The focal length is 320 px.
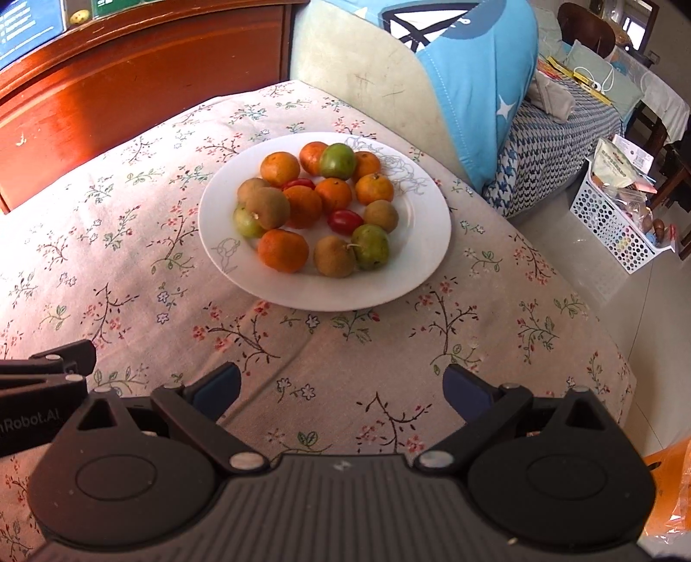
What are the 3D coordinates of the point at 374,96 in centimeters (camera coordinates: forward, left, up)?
(32.4, -3.9, 22.5)

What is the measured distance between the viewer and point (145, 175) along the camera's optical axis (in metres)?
0.273

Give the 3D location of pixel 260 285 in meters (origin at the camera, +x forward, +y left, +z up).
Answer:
(0.203, 0.051, 0.004)

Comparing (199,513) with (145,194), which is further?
(145,194)

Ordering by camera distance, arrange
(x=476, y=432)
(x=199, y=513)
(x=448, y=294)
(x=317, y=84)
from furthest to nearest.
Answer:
1. (x=317, y=84)
2. (x=448, y=294)
3. (x=476, y=432)
4. (x=199, y=513)

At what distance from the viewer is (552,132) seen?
17.57 inches

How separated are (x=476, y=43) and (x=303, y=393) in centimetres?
30.8

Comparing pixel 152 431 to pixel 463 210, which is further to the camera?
pixel 463 210

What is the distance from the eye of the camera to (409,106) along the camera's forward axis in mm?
296

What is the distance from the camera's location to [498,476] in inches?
1.88

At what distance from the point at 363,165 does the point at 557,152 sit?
512 mm

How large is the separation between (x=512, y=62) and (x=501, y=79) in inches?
0.82

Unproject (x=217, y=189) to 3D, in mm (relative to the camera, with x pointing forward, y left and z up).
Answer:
(246, 103, 84)

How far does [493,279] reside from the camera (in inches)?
9.43

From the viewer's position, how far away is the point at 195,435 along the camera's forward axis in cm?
6.2

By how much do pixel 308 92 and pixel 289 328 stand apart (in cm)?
33.1

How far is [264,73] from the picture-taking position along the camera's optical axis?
375 millimetres

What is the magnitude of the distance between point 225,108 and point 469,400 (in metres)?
0.407

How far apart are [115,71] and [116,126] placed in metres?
0.075

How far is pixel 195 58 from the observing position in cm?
29.0

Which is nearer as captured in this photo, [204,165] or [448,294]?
[448,294]

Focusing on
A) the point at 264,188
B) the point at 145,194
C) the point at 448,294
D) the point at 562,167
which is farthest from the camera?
the point at 562,167

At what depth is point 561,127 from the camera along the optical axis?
0.472 meters
